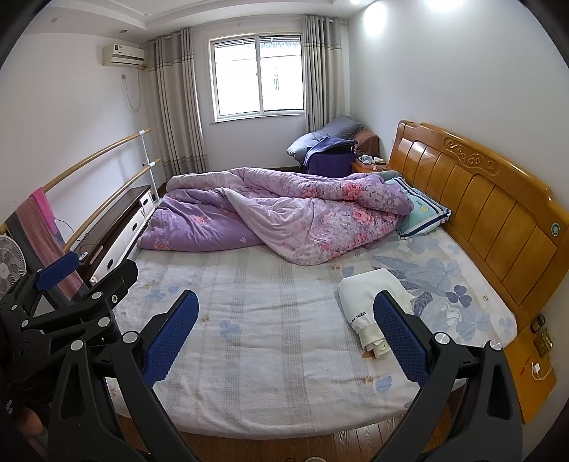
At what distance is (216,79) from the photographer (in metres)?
2.671

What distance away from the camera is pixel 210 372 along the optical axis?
609 mm

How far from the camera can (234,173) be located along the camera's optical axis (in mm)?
1658

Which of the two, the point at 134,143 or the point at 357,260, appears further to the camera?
the point at 134,143

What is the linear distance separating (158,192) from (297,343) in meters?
3.272

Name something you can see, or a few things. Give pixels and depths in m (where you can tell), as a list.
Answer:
- bedside stand [528, 392]
- low cabinet [117, 227]: 1.720 m
- pillow [420, 213]: 1.198 m
- crumpled purple floral duvet [277, 210]: 1.210 m
- cream knitted sweater [370, 299]
- wooden headboard [498, 210]

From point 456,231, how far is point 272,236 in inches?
44.91

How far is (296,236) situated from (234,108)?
9.407 feet

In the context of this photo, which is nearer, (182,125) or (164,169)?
(182,125)

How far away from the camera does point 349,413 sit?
475 mm

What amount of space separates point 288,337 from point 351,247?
55.5 cm

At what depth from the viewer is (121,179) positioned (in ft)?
7.073

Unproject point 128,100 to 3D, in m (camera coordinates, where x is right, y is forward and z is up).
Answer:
(-2.191, 2.067, 1.835)

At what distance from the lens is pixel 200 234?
116.6cm

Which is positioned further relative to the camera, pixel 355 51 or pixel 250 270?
pixel 355 51

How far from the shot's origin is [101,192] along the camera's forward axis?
178.8cm

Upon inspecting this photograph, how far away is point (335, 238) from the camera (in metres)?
1.056

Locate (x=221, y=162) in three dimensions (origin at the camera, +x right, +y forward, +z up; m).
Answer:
(-1.009, 3.281, 1.081)
